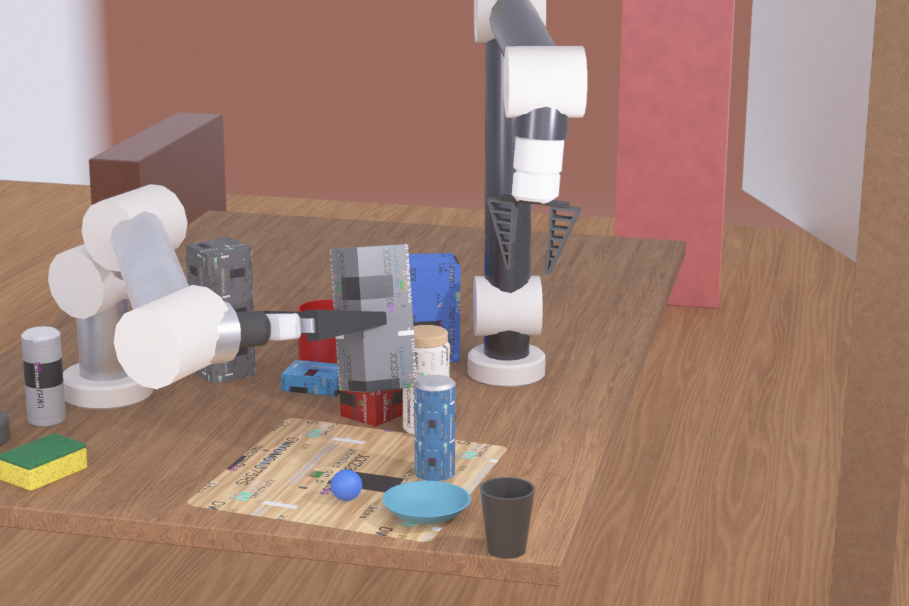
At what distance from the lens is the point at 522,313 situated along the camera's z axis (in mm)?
2590

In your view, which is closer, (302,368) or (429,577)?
(302,368)

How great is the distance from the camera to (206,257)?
100.89 inches

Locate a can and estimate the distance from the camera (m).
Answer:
(434, 428), 2.245 m

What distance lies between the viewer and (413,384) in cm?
231.4

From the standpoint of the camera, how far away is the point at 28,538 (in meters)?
4.07

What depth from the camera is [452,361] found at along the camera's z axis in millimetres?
2719

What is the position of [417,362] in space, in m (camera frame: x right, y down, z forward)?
(-0.051, 0.081, 2.384)

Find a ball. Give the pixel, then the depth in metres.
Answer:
(346,485), 2.197 metres

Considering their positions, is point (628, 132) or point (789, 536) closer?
point (789, 536)

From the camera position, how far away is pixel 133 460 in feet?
7.68

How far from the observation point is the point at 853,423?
341.9 centimetres

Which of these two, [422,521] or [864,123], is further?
[864,123]

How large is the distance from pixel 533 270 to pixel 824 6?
3564 millimetres

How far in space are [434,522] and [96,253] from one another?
2.154 feet

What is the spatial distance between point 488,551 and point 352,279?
0.42 m

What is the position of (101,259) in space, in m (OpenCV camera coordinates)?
(-0.492, -0.061, 2.441)

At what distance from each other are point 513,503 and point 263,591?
6.214ft

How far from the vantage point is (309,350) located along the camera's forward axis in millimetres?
2653
